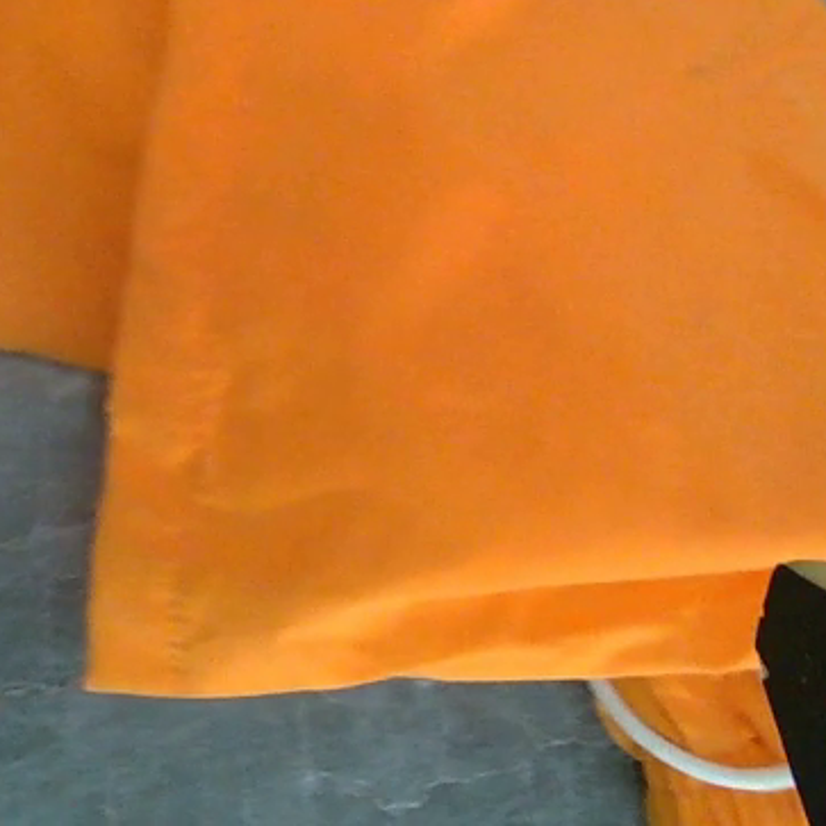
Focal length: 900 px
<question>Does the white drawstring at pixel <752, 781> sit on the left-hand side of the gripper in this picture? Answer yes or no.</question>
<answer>no</answer>
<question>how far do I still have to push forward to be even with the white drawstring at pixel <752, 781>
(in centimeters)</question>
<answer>8.4 centimeters</answer>
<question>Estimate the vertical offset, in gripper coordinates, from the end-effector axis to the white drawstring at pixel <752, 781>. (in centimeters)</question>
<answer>14.6 centimeters down</answer>
